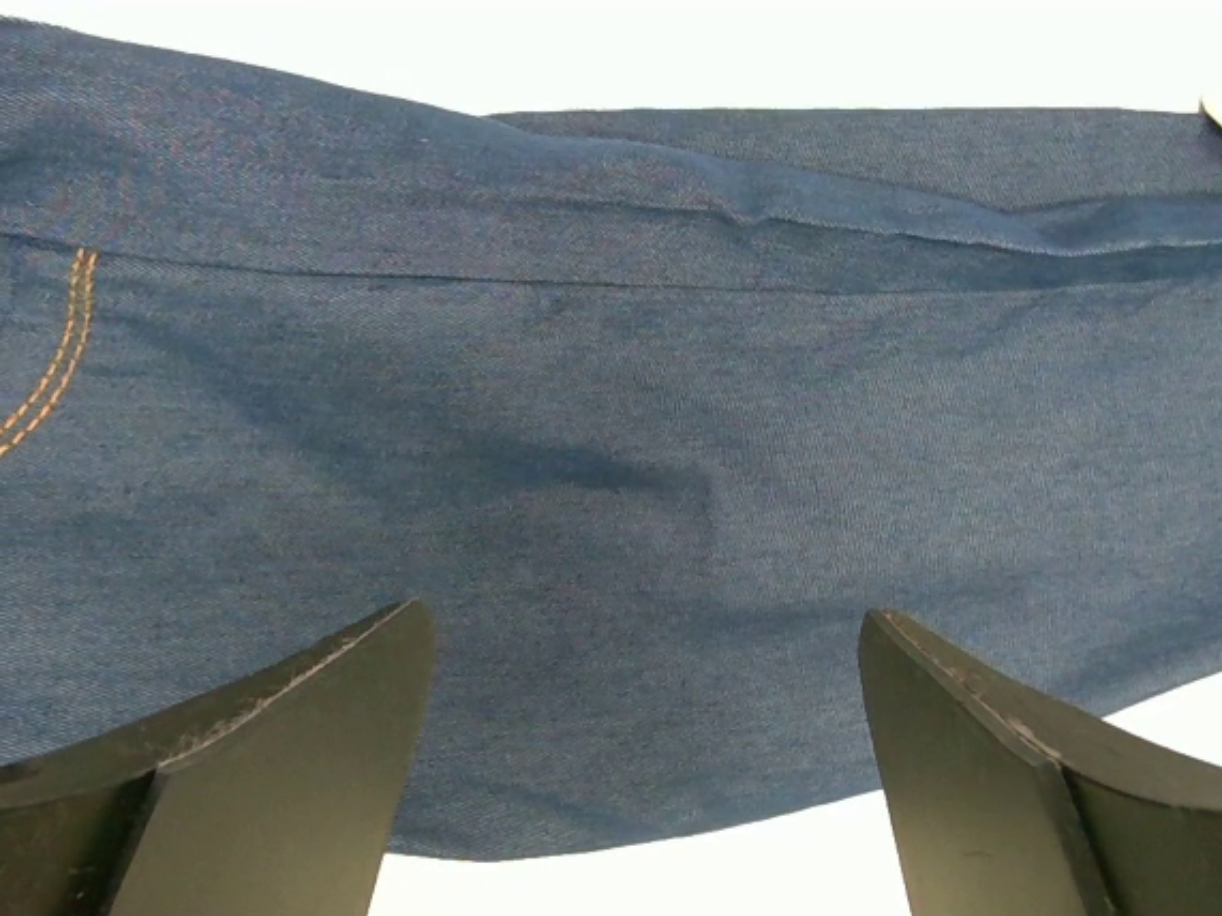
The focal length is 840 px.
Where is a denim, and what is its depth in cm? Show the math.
Location: (640, 384)
Endpoints: (643, 842), (701, 110)
Apparent span = sqrt((701 - 643)**2 + (842 - 110)**2) = 734 px
Physical span ~ 23.6 cm
Depth = focal length * physical span / apparent span = 840 * 23.6 / 734 = 27.0 cm
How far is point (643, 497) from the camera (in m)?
0.26
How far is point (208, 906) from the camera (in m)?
0.08
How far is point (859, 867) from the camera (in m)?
0.32
